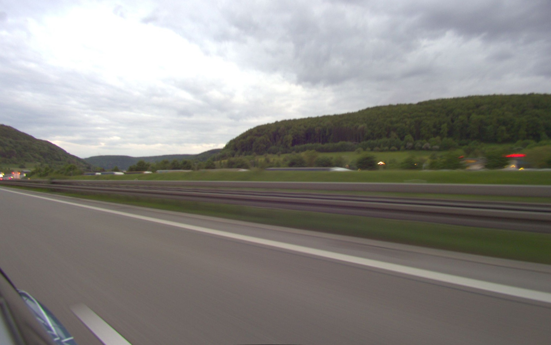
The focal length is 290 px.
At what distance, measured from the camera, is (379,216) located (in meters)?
6.10

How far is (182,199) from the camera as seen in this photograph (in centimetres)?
1120

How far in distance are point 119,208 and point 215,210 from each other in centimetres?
581

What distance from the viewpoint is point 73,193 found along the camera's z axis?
22.4 meters

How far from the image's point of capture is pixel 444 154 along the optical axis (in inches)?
2576

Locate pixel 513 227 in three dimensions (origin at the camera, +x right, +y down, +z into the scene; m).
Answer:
(3.96, 0.89, 4.67)

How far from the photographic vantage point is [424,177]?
25571 mm

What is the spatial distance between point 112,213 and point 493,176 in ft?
86.9

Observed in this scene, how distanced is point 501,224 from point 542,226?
50 cm

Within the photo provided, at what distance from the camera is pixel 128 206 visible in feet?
45.7

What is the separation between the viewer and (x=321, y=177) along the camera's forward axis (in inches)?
1274

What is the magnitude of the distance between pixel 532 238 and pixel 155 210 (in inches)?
463

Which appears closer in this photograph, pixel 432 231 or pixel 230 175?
pixel 432 231

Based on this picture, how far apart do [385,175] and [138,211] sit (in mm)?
23183

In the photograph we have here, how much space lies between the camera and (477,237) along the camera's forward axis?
17.9ft

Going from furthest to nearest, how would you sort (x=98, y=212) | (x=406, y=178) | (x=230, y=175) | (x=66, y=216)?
(x=230, y=175)
(x=406, y=178)
(x=98, y=212)
(x=66, y=216)

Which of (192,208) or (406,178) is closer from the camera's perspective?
(192,208)

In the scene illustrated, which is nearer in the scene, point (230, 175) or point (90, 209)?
point (90, 209)

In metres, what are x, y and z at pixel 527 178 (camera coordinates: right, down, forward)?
(19.01, 0.51, 21.26)

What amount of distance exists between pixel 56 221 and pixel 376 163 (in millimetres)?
76419

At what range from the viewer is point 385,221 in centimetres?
652

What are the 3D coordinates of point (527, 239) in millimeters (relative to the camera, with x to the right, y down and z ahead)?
(4420, 1135, 4932)

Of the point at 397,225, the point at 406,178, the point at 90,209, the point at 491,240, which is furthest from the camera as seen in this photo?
the point at 406,178
